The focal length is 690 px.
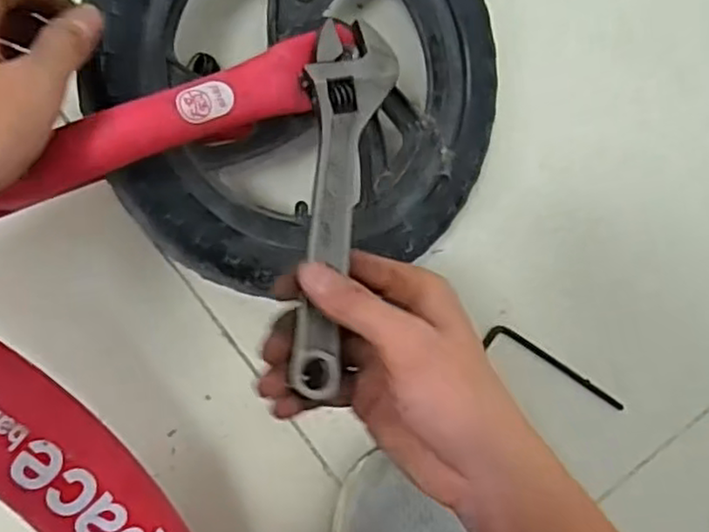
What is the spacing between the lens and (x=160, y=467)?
1.542 ft

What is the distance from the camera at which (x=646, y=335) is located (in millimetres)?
538

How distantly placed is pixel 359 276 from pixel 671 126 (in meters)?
0.324

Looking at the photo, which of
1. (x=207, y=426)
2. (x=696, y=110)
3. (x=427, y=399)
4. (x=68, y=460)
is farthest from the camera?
(x=696, y=110)

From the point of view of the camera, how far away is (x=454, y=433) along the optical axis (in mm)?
286

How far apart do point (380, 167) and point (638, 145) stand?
0.212 metres

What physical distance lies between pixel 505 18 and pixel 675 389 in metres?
0.307

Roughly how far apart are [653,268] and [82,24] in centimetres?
43.4

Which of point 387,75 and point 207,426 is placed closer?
point 387,75

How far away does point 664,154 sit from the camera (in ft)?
1.721

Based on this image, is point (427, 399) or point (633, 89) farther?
point (633, 89)

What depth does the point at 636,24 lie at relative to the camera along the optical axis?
1.656ft

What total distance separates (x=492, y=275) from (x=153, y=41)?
284mm

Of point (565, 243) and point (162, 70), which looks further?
point (565, 243)

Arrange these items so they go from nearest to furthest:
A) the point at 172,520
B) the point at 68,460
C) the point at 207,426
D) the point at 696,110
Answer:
the point at 68,460
the point at 172,520
the point at 207,426
the point at 696,110

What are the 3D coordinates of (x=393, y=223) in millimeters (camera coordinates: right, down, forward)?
(24, -27, 436)

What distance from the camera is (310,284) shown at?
30.7 cm

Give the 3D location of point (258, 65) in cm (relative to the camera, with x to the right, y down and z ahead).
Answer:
(-4.8, -10.0, 33.8)

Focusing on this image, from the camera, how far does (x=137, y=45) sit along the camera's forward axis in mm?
356

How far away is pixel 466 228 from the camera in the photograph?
500mm

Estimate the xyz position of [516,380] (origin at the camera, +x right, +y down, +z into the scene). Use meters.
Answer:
(0.117, 0.083, 0.511)

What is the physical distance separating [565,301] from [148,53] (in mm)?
342

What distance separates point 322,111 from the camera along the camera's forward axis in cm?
34.0
